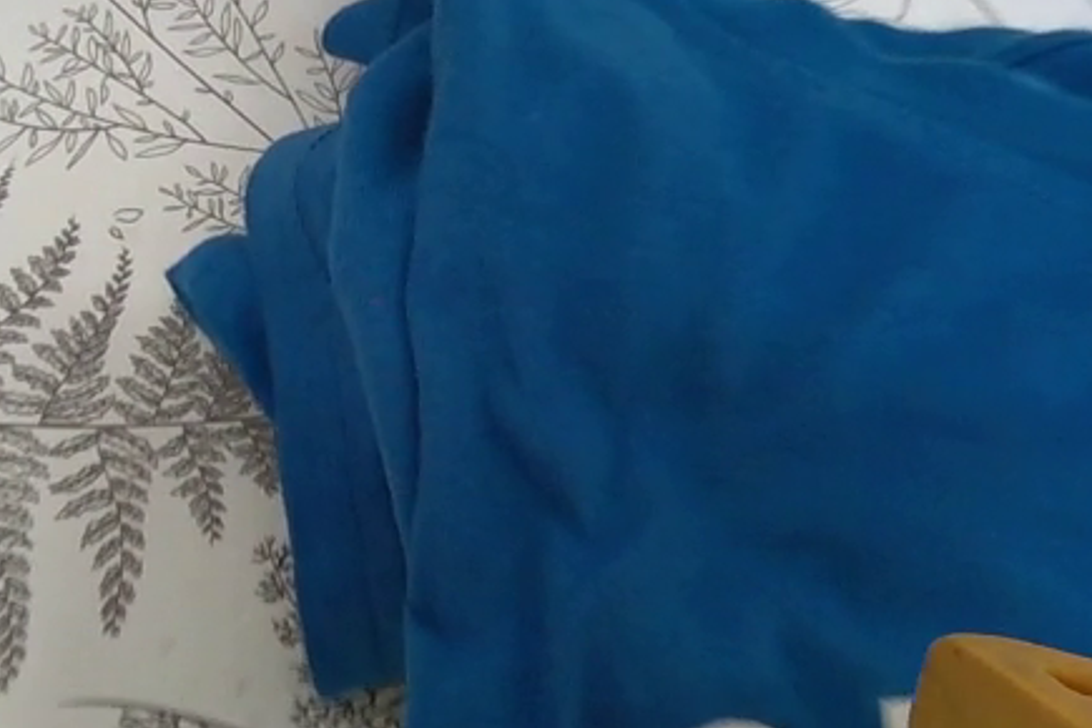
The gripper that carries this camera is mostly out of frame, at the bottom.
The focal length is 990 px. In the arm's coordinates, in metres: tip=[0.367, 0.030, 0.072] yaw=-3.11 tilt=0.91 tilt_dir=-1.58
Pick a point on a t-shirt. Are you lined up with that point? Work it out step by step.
T-shirt: at (746, 355)
Going straight down, the gripper lands at: (421, 715)
Offset right in the picture ≈ 0.040 m
Offset up in the picture ≈ 0.040 m
Picture right, in the arm's axes = (cos(yaw), sin(yaw)) = (cos(-3.11), sin(-3.11)) = (-1.000, -0.032)
Picture up, in the arm's axes = (-sin(yaw), cos(yaw)) = (0.032, -1.000)
Move = offset right × picture right + offset up × picture up = 0.040 × (-1.000, -0.032) + 0.040 × (0.032, -1.000) = (-0.039, -0.041) m
Target = tip + move = (0.367, 0.030) + (-0.039, -0.041) = (0.328, -0.011) m
Distance to move = √((-0.039)² + (-0.041)²) = 0.057 m
Lined up (within 0.02 m)? 0.057 ≥ 0.02, so no
